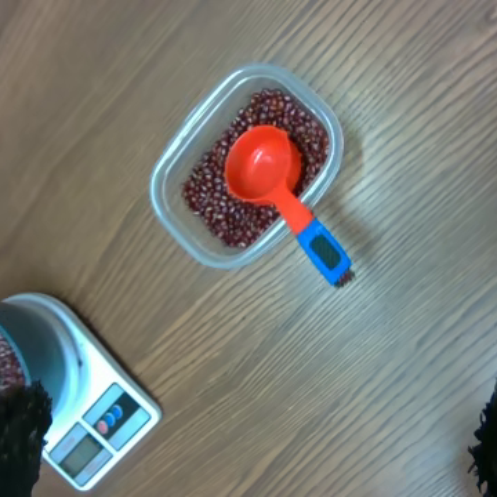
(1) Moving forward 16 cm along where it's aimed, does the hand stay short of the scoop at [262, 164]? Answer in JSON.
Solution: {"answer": true}
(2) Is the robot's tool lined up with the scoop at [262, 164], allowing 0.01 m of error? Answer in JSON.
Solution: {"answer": false}
